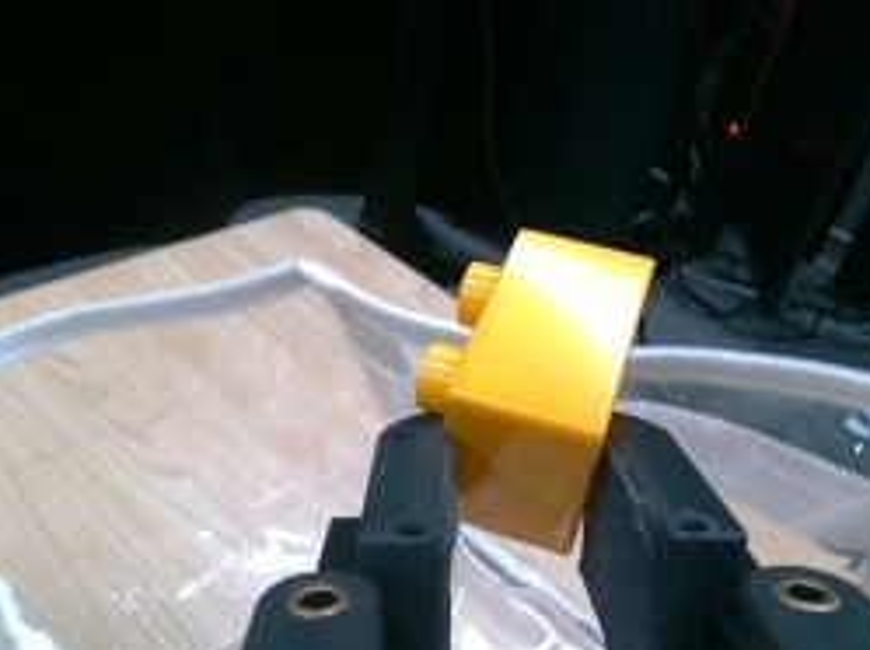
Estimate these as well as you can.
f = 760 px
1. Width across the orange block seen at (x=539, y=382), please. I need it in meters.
I'd put it at 0.028 meters.
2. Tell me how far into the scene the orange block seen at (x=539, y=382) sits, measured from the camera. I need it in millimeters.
105 millimeters.
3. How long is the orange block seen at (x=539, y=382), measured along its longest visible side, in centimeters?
About 5.0 centimeters.
